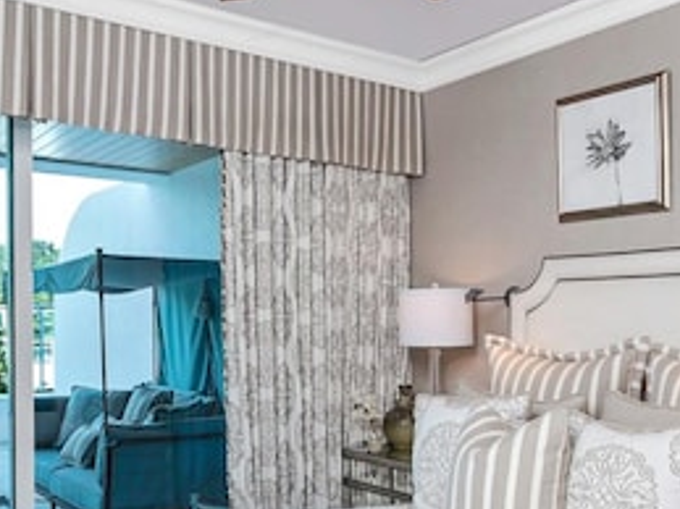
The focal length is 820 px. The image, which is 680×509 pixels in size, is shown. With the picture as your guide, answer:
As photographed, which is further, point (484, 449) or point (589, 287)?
point (589, 287)

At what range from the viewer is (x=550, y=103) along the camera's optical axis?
380 cm

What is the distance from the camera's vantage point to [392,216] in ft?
14.5

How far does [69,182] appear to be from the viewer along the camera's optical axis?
3.56 m

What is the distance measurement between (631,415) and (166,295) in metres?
2.11

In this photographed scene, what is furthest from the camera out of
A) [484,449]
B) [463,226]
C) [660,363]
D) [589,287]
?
[463,226]

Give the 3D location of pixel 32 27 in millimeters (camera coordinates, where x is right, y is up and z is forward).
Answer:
(-1190, 868, 3226)

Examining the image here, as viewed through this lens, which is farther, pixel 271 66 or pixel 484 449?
pixel 271 66

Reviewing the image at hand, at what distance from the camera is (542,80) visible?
384 centimetres

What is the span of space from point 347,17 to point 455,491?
84.5 inches

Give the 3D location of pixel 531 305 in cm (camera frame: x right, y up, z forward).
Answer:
(87, -24, 377)

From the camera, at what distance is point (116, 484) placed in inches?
141

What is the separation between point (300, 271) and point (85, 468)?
1.36 meters

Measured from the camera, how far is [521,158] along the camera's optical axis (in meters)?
3.92

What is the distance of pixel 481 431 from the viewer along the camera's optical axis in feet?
8.72

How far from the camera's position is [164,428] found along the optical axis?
3.72 m

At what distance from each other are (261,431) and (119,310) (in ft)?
2.84

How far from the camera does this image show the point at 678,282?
3208 millimetres

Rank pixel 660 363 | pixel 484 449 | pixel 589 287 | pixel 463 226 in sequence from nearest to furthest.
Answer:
1. pixel 484 449
2. pixel 660 363
3. pixel 589 287
4. pixel 463 226

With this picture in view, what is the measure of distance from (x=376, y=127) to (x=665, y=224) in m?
1.55

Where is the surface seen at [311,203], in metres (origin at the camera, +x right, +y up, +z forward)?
(-0.15, 0.24, 4.10)

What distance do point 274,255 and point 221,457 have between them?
3.25 feet
